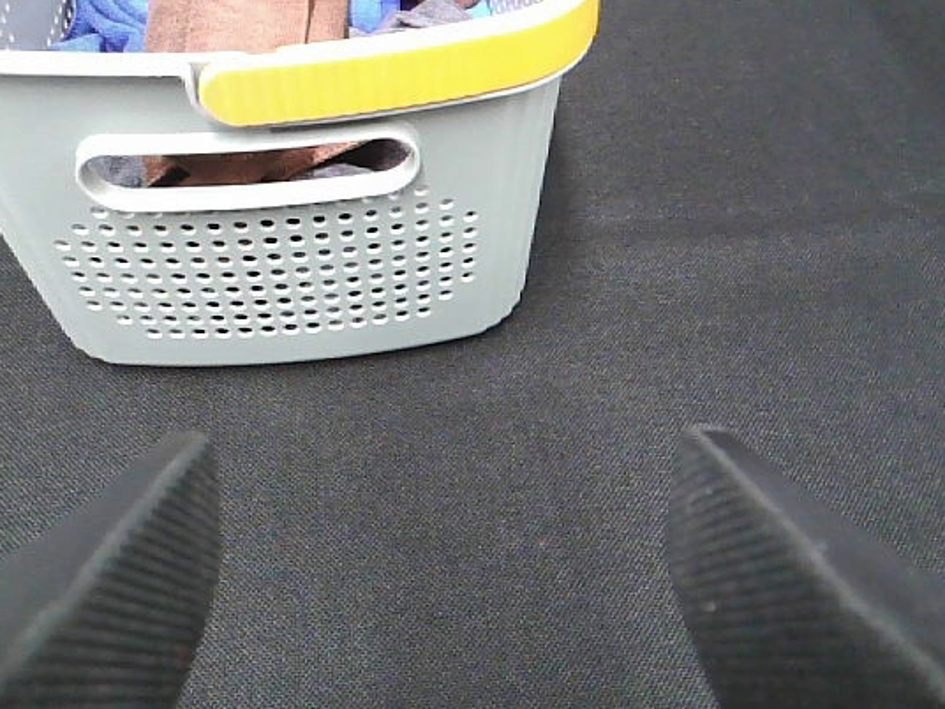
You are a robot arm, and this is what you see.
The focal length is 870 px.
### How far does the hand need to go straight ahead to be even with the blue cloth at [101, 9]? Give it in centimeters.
40

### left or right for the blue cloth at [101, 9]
left

